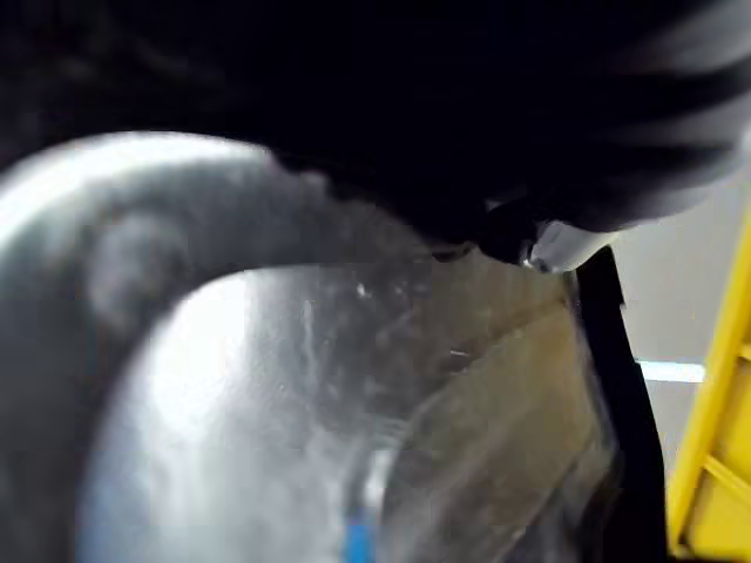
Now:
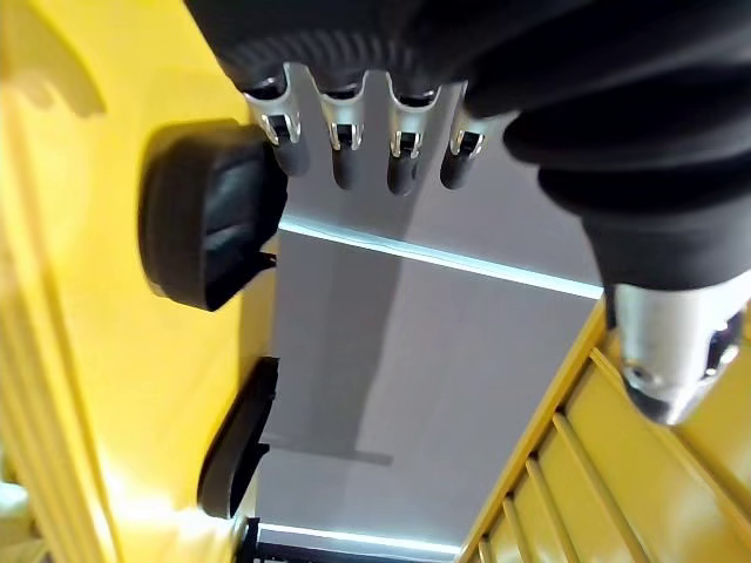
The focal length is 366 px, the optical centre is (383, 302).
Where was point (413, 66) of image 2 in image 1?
on the gripper
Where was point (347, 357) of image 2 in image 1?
hidden
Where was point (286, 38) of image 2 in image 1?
on the gripper
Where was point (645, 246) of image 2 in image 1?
on the gripper
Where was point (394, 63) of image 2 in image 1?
on the gripper
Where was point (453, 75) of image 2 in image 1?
on the gripper
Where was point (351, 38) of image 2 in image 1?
on the gripper
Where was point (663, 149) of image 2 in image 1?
on the gripper
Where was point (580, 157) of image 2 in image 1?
on the gripper
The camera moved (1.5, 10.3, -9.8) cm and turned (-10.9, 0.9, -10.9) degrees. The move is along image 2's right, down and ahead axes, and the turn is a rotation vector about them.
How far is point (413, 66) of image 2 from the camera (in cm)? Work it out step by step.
In image 1: it moves with the camera, so can't triangulate
Depth by eye ≈ 6.1 cm
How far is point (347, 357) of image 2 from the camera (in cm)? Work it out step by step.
In image 1: hidden, so can't triangulate
Depth by eye ≈ 112.1 cm
